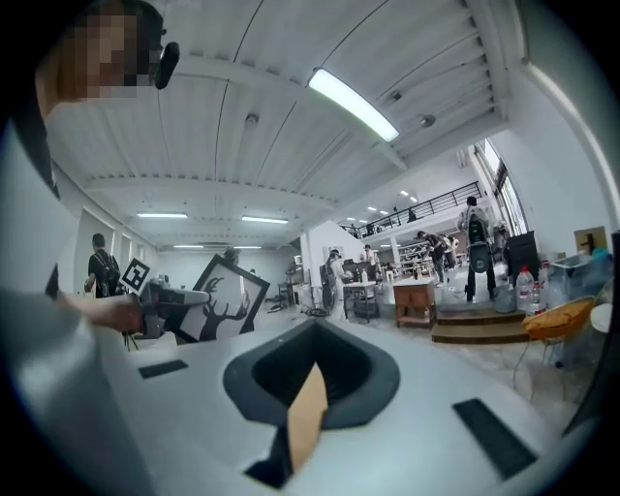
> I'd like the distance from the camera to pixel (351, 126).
1.57m.
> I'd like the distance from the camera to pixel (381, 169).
2.51m.
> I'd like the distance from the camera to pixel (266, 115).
1.30m.
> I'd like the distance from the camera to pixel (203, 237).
4.56m.
